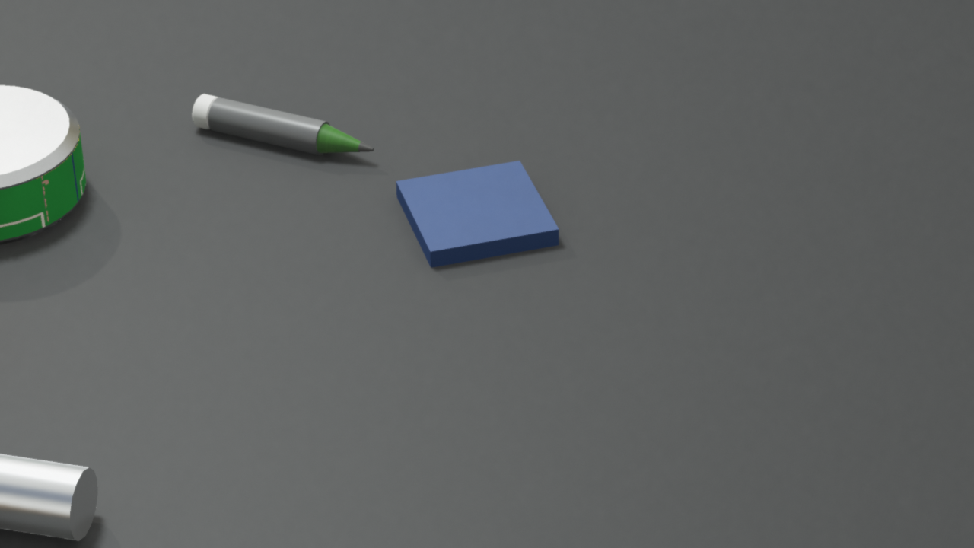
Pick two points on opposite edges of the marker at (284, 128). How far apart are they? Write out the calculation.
Physical span: about 8.9 cm
Edge pixels: (192, 108), (373, 149)
Apparent span = sqrt((373 - 192)^2 + (149 - 108)^2) = 186 px
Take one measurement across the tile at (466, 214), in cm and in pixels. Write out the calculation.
Physical span: about 6.0 cm
Edge pixels: (410, 225), (542, 201)
Apparent span = sqrt((542 - 410)^2 + (225 - 201)^2) = 134 px
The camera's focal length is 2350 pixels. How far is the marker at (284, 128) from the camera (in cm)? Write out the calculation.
Depth = focal length * physical span / apparent span = 2350 * 8.9 / 186 = 112.4 cm
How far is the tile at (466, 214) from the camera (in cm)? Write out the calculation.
Depth = focal length * physical span / apparent span = 2350 * 6.0 / 134 = 105.2 cm
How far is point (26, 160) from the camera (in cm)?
100.7
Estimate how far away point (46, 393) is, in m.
0.932
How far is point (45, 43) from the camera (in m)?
1.160
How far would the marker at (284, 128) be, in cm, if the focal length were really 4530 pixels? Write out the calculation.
Depth = focal length * physical span / apparent span = 4530 * 8.9 / 186 = 216.8 cm
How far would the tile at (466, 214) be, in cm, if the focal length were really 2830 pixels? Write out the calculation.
Depth = focal length * physical span / apparent span = 2830 * 6.0 / 134 = 126.7 cm
